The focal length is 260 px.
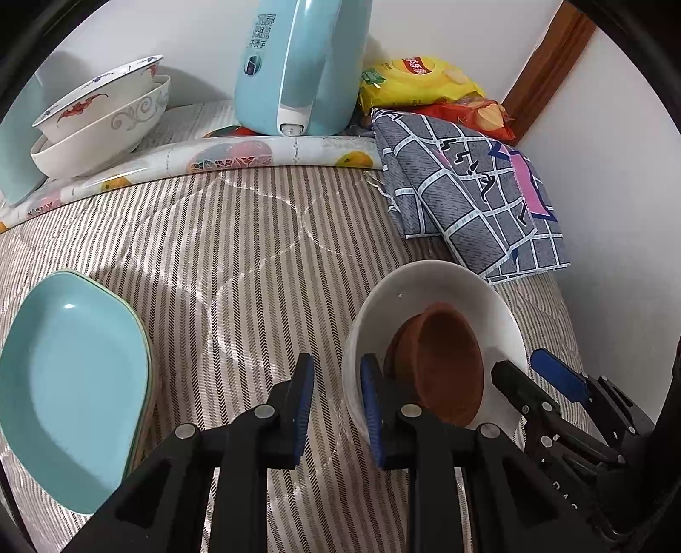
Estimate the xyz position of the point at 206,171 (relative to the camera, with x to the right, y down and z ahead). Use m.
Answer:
(-0.122, -0.116, 0.202)

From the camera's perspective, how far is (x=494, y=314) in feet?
0.481

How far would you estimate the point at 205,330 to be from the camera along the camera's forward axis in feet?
0.504

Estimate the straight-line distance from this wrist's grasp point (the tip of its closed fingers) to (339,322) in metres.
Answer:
0.050

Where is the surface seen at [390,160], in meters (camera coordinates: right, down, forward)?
(0.049, -0.122, 0.210)

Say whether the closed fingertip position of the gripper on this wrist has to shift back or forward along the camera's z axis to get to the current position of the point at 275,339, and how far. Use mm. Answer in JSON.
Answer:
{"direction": "forward", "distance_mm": 32}

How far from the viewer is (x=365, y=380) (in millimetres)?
99

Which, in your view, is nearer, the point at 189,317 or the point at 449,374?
the point at 449,374

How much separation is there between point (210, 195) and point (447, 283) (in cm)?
20.0

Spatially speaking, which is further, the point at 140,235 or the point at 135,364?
the point at 140,235

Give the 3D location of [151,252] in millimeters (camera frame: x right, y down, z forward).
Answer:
(-144, -33, 164)

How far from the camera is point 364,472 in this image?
0.136m

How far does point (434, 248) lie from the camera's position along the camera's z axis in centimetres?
23.1

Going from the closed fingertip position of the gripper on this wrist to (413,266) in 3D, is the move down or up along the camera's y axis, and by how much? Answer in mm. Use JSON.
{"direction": "up", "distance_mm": 50}

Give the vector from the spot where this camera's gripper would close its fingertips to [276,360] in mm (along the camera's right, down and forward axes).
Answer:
(-37, 6, 26)

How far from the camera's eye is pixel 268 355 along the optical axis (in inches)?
6.15

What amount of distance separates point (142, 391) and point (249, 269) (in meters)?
0.111

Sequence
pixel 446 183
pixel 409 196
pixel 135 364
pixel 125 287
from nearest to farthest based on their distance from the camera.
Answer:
pixel 135 364 < pixel 125 287 < pixel 446 183 < pixel 409 196

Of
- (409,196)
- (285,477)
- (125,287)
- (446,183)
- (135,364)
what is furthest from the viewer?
(409,196)

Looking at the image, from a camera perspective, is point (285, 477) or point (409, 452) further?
point (285, 477)

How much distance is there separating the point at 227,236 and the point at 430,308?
15.3 centimetres

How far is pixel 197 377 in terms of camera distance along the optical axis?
0.139 m

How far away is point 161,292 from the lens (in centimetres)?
15.5

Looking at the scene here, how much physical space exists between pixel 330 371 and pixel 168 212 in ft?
0.605

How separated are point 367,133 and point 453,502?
0.983ft

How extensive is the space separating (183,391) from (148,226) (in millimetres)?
139

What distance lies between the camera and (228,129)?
0.244 metres
